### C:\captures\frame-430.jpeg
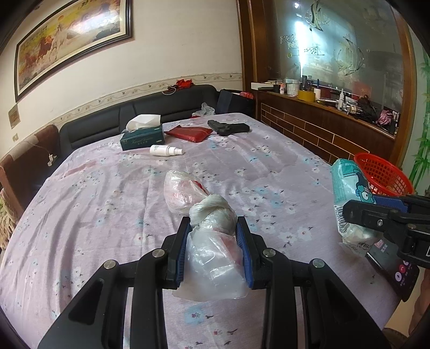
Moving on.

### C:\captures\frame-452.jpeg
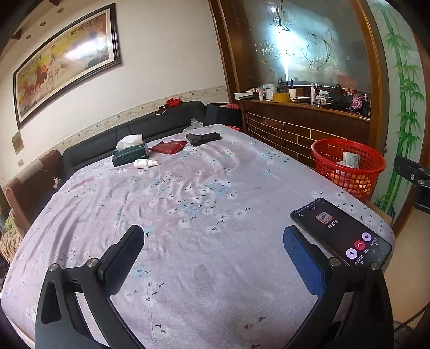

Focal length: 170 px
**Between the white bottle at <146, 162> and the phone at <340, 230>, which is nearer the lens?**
the phone

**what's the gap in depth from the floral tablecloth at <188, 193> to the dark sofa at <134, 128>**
114.8 centimeters

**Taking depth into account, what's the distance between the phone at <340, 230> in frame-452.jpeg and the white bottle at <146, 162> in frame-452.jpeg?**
52.4 centimeters

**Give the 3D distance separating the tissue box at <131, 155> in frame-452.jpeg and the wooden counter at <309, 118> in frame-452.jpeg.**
80.3 centimeters

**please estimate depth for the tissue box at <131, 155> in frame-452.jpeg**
56.0 centimeters

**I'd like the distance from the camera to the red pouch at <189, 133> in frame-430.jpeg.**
52.0 centimeters

